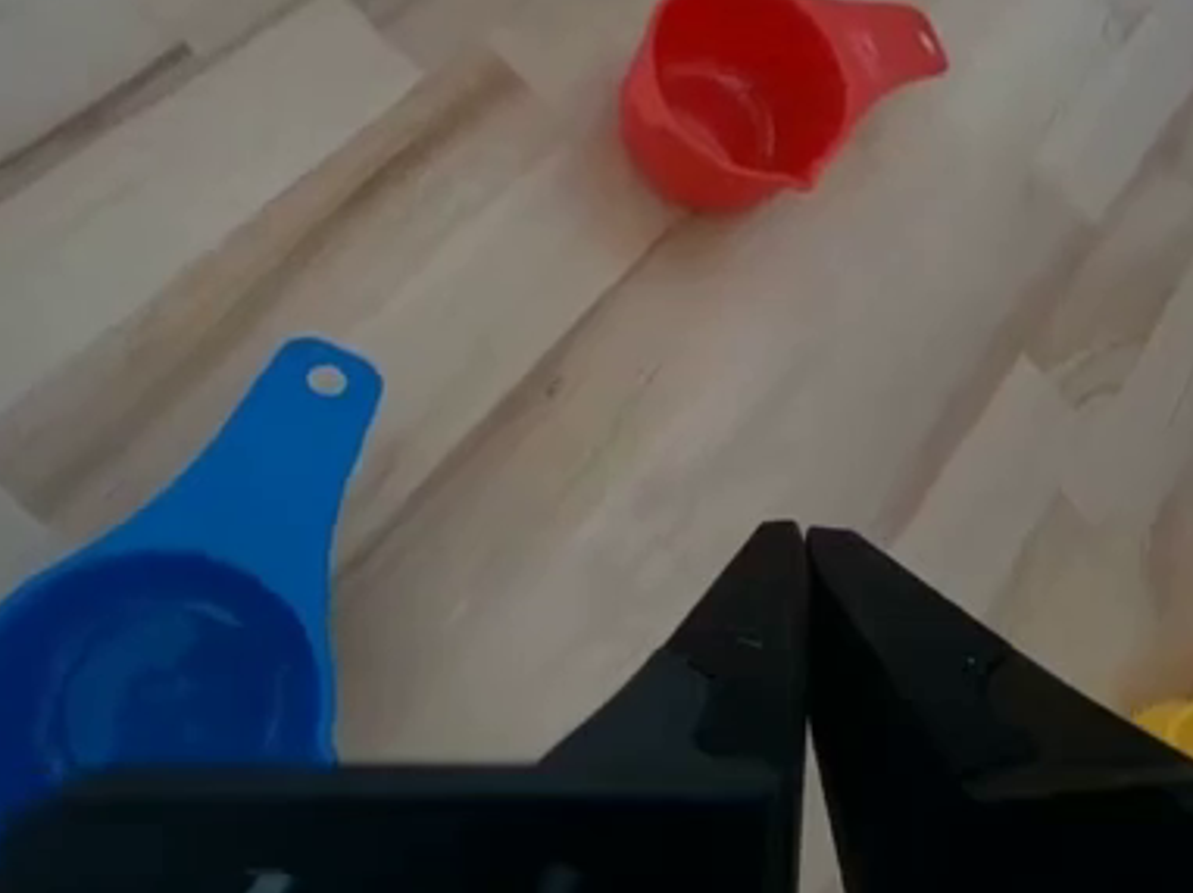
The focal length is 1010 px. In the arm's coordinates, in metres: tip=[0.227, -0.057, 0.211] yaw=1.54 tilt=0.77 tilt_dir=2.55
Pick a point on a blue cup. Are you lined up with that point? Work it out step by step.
Blue cup: at (135, 685)
Where the gripper would land if lowered vertically: (414, 648)
Error right in the picture ~ -0.071 m
Error up in the picture ~ -0.010 m
Picture right, in the arm's axes = (cos(yaw), sin(yaw)) = (cos(1.54), sin(1.54)) = (0.031, 1.000)
Picture up, in the arm's axes = (-sin(yaw), cos(yaw)) = (-1.000, 0.031)
Move = error right * picture right + error up * picture up = -0.071 * (0.031, 1.000) + (-0.010) * (-1.000, 0.031) = (0.008, -0.071) m
Goal = tip + move = (0.227, -0.057) + (0.008, -0.071) = (0.235, -0.128) m
Length of the move = sqrt(0.008**2 + (-0.071)**2) = 0.071 m
Lined up (within 0.02 m)? 0.071 >= 0.02, so no
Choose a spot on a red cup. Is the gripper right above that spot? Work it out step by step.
Red cup: at (744, 92)
Where the gripper would land if lowered vertically: (414, 648)
Error right in the picture ~ 0.102 m
Error up in the picture ~ 0.205 m
Picture right, in the arm's axes = (cos(yaw), sin(yaw)) = (cos(1.54), sin(1.54)) = (0.031, 1.000)
Picture up, in the arm's axes = (-sin(yaw), cos(yaw)) = (-1.000, 0.031)
Move = error right * picture right + error up * picture up = 0.102 * (0.031, 1.000) + 0.205 * (-1.000, 0.031) = (-0.202, 0.108) m
Goal = tip + move = (0.227, -0.057) + (-0.202, 0.108) = (0.025, 0.051) m
Length of the move = sqrt((-0.202)**2 + 0.108**2) = 0.229 m
Lined up (within 0.02 m)? 0.229 >= 0.02, so no
